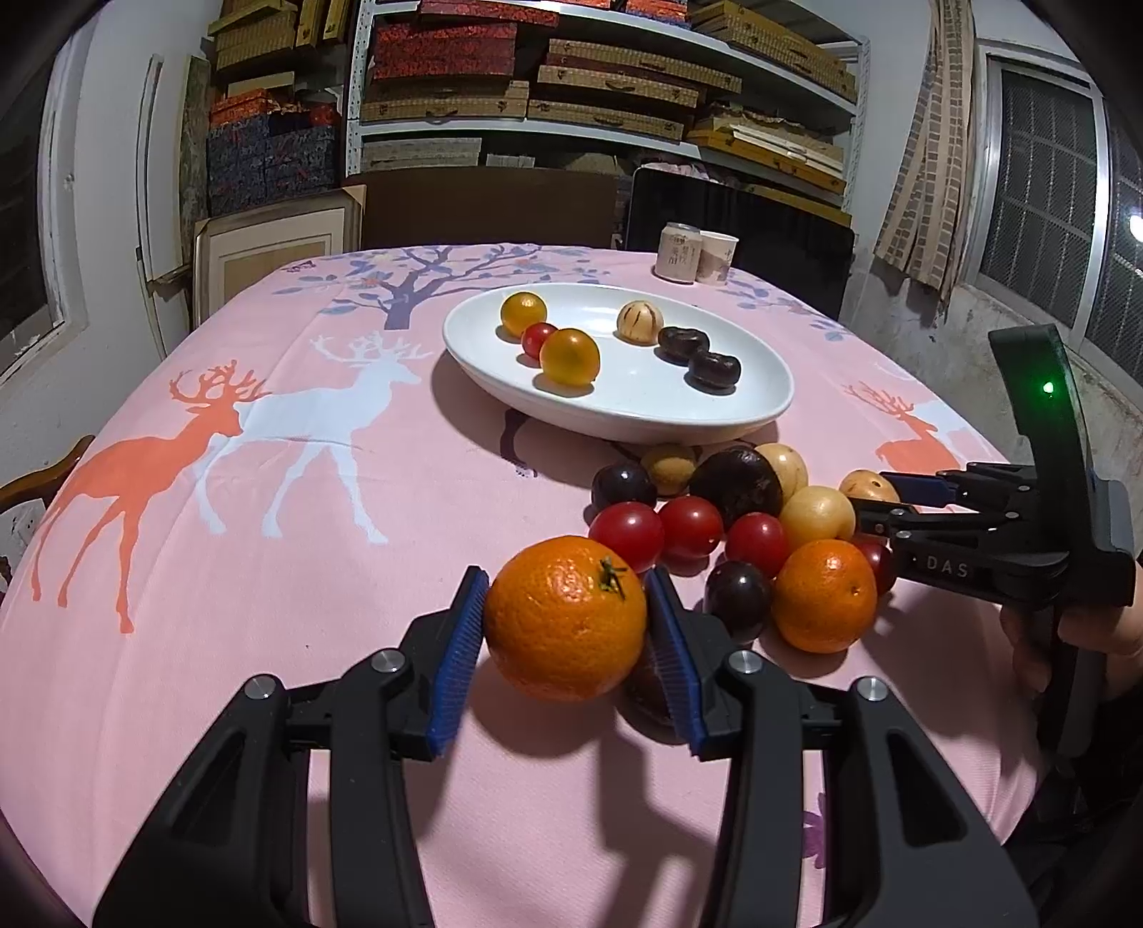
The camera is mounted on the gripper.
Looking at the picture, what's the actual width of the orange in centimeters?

4.2

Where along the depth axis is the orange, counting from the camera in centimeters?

9.9

